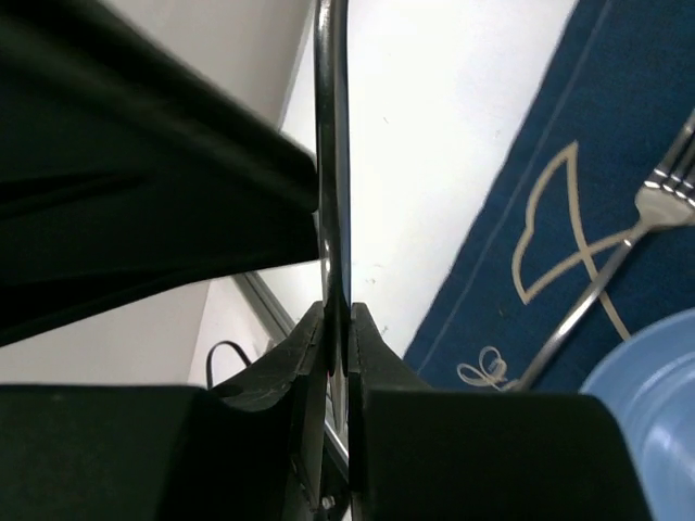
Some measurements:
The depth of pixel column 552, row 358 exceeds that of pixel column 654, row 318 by 0.041 m.
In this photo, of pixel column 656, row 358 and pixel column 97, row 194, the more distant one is pixel column 656, row 358.
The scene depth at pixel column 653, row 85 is 0.215 m.
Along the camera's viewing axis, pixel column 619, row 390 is 0.214 m out.
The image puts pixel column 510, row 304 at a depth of 0.279 m.
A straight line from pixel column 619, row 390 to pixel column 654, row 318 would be 0.041 m long.
